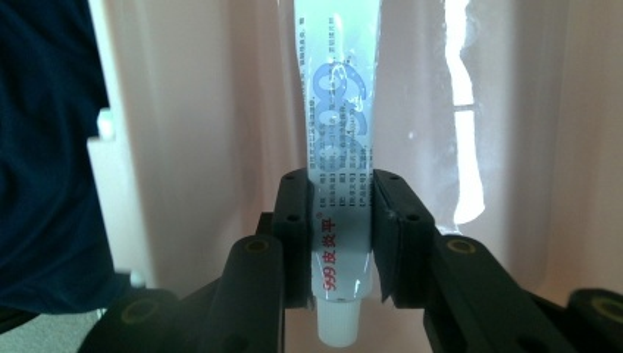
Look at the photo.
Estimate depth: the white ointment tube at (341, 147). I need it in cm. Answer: 9.2 centimeters.
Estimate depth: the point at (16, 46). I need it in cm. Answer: 23.3 centimeters.
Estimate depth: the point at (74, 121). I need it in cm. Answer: 24.1 centimeters.
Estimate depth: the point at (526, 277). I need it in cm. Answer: 18.4 centimeters.
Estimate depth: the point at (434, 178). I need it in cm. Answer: 18.2 centimeters.
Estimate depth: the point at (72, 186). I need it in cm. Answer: 24.9 centimeters.
